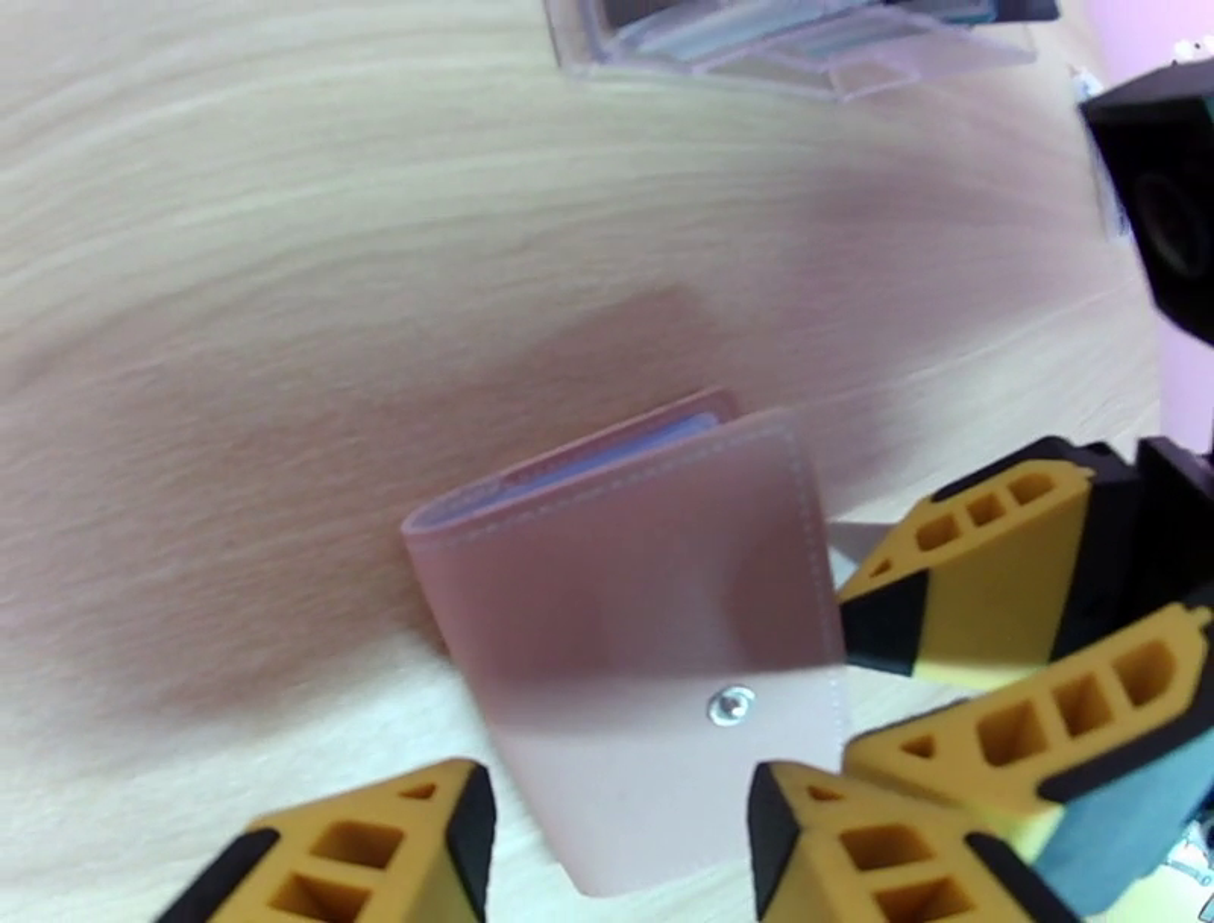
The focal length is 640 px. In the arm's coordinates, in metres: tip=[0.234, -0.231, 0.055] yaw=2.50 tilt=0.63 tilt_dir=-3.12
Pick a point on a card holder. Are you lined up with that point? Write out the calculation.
Card holder: at (638, 607)
Where the gripper would land if lowered vertically: (555, 720)
Offset right in the picture ~ 0.013 m
Offset up in the picture ~ 0.023 m
Picture right, in the arm's axes = (cos(yaw), sin(yaw)) = (cos(2.50), sin(2.50)) = (-0.801, 0.598)
Picture up, in the arm's axes = (-sin(yaw), cos(yaw)) = (-0.598, -0.801)
Move = offset right * picture right + offset up * picture up = 0.013 * (-0.801, 0.598) + 0.023 * (-0.598, -0.801) = (-0.024, -0.011) m
Target = tip + move = (0.234, -0.231) + (-0.024, -0.011) = (0.210, -0.242) m
Length of the move = sqrt((-0.024)**2 + (-0.011)**2) = 0.026 m
Lined up (within 0.02 m)? 0.026 >= 0.02, so no
